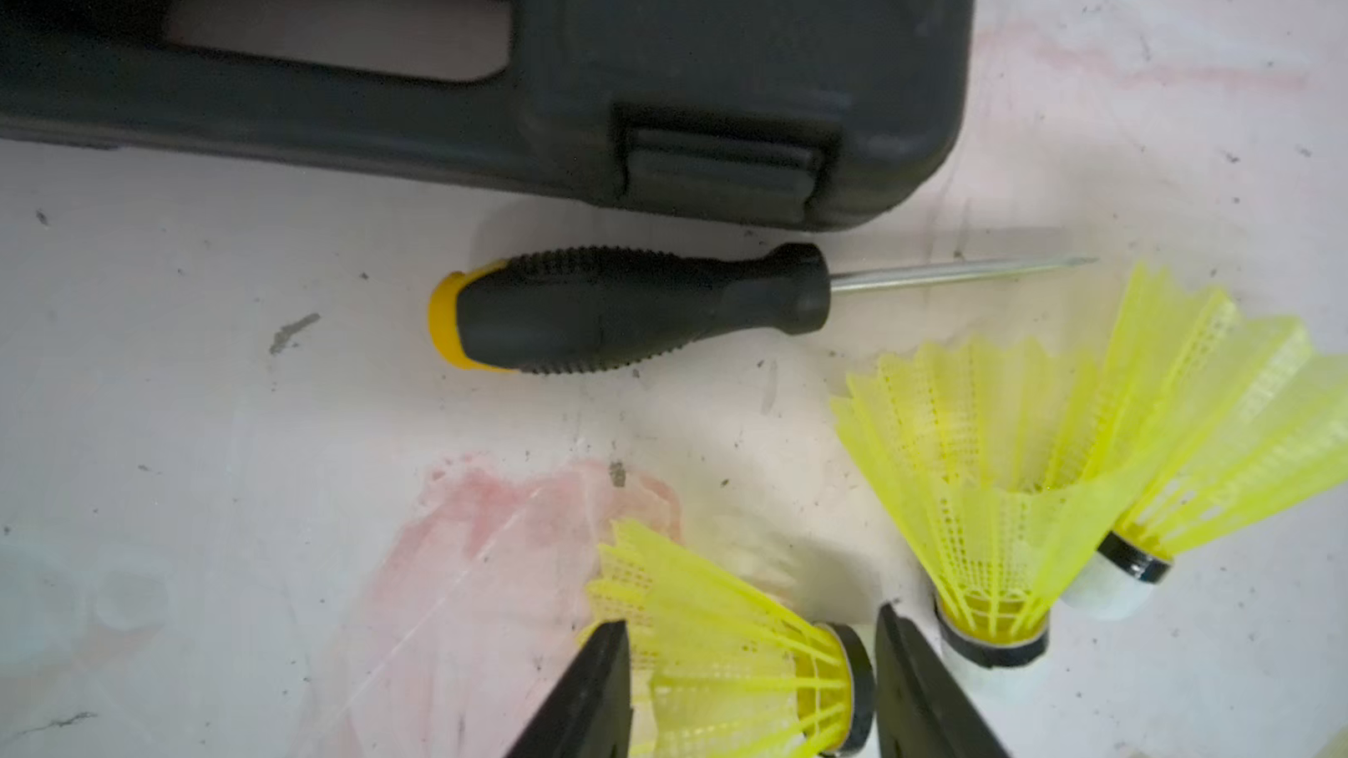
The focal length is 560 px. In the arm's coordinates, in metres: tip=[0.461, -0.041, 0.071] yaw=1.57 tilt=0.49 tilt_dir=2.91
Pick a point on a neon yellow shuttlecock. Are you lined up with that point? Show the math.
Neon yellow shuttlecock: at (762, 689)
Spot straight below the gripper: (729, 545)
Error right in the image ≈ 0.004 m
Error up in the image ≈ -0.018 m
Image right, in the arm's axes = (cos(yaw), sin(yaw)) = (cos(1.57), sin(1.57)) = (0.001, 1.000)
Image up, in the arm's axes = (-sin(yaw), cos(yaw)) = (-1.000, 0.001)
Move = error right × image right + error up × image up = 0.004 × (0.001, 1.000) + (-0.018) × (-1.000, 0.001) = (0.018, 0.004) m
Target = tip + move = (0.461, -0.041) + (0.018, 0.004) = (0.479, -0.037) m
Length of the move = √(0.018² + 0.004²) = 0.018 m
Lined up (within 0.02 m)? 0.018 < 0.02, so yes
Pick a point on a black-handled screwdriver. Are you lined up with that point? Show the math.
Black-handled screwdriver: at (590, 306)
Spot straight below the gripper: (729, 545)
Error right in the image ≈ -0.031 m
Error up in the image ≈ 0.057 m
Image right, in the arm's axes = (cos(yaw), sin(yaw)) = (cos(1.57), sin(1.57)) = (0.001, 1.000)
Image up, in the arm's axes = (-sin(yaw), cos(yaw)) = (-1.000, 0.001)
Move = error right × image right + error up × image up = -0.031 × (0.001, 1.000) + 0.057 × (-1.000, 0.001) = (-0.057, -0.031) m
Target = tip + move = (0.461, -0.041) + (-0.057, -0.031) = (0.404, -0.072) m
Length of the move = √((-0.057)² + (-0.031)²) = 0.065 m
Lined up (within 0.02 m)? 0.065 ≥ 0.02, so no
